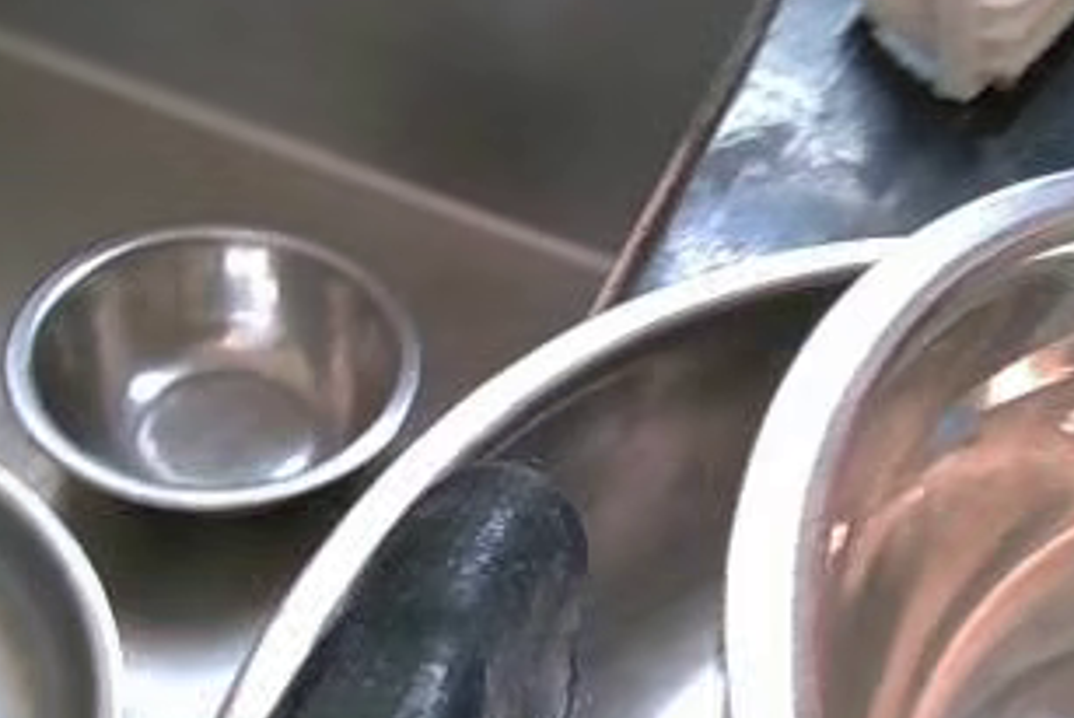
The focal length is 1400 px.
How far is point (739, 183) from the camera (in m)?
0.219
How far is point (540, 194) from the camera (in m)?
0.512
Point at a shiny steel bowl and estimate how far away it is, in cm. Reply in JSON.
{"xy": [204, 369], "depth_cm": 45.7}
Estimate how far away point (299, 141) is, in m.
0.524
